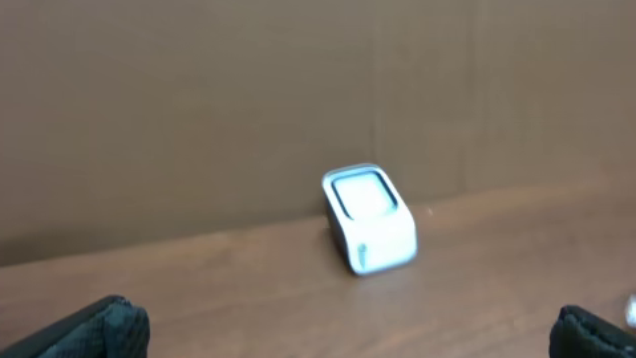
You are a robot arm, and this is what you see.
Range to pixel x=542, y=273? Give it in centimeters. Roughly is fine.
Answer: ~50 centimeters
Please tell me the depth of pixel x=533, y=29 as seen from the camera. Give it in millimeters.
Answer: ~587 millimeters
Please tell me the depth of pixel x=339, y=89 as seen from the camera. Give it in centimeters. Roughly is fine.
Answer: ~59 centimeters
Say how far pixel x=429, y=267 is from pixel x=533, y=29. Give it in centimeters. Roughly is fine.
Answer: ~37 centimeters
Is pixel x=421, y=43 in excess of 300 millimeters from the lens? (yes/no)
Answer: Yes
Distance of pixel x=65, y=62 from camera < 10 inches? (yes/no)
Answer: No
